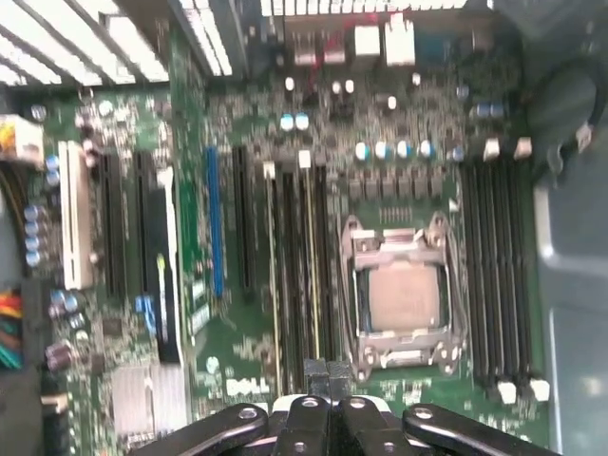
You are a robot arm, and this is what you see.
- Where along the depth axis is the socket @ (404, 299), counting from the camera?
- It's about 23.3 cm away.
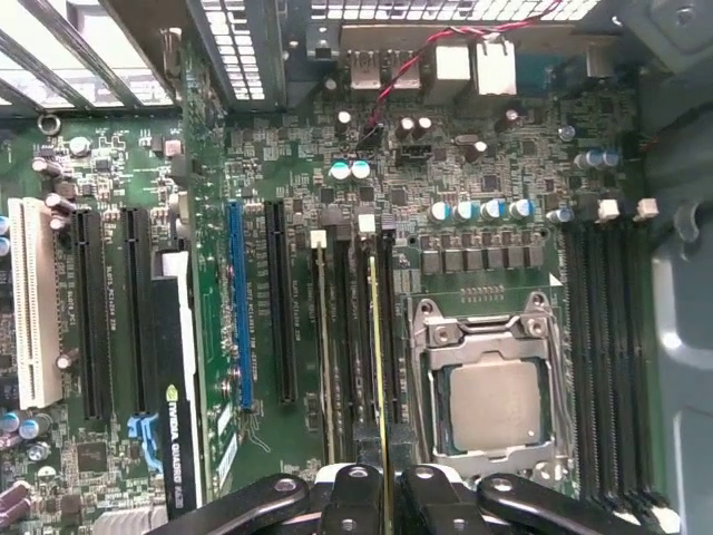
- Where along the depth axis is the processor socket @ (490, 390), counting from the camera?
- It's about 20.6 cm away.
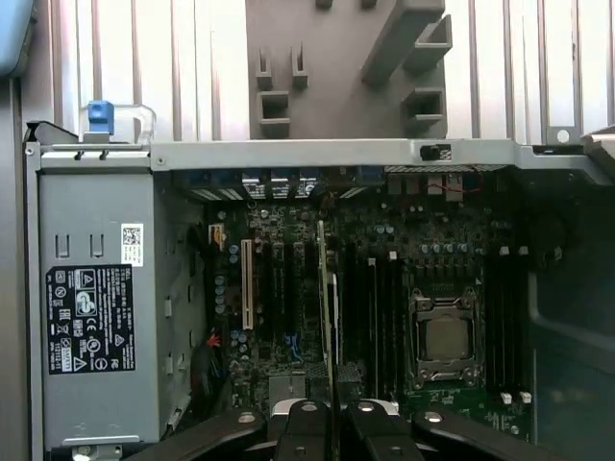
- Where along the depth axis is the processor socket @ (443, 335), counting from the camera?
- It's about 38.2 cm away.
